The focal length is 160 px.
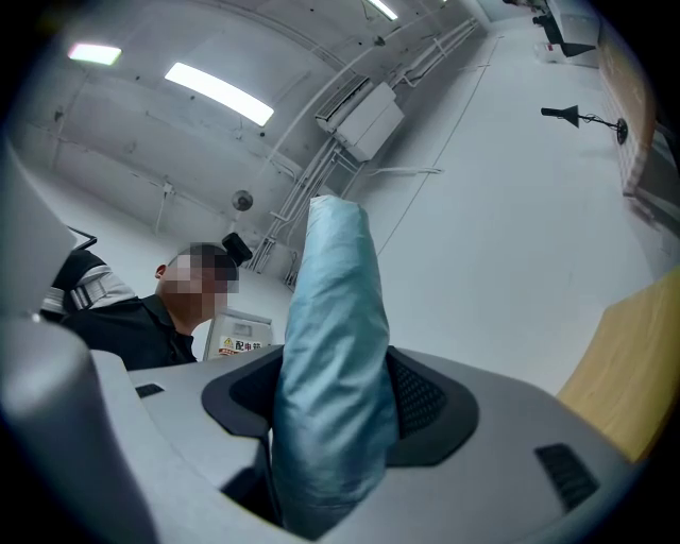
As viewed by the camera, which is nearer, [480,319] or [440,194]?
[480,319]

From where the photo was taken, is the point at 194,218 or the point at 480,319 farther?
the point at 194,218

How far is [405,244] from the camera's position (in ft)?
3.82

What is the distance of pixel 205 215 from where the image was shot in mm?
1420

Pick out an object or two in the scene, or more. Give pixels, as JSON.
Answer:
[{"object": "folded umbrella", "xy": [330, 351]}]

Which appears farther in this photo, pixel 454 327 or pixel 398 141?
pixel 398 141

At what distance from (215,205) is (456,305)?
233.3 cm

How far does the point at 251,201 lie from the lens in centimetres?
135.1

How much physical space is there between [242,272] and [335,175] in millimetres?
1608

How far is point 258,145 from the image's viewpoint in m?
1.39

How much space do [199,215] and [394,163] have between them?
229.3cm

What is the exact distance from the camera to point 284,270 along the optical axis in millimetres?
2026

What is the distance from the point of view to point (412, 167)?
1.29m

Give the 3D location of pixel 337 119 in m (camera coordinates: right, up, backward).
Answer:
(-0.036, 1.576, -1.328)

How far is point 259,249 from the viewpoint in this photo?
1.79 metres

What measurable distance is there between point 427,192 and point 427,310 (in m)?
0.93

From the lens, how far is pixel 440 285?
870 millimetres

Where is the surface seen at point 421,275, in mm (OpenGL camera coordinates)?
(524, -38, -988)
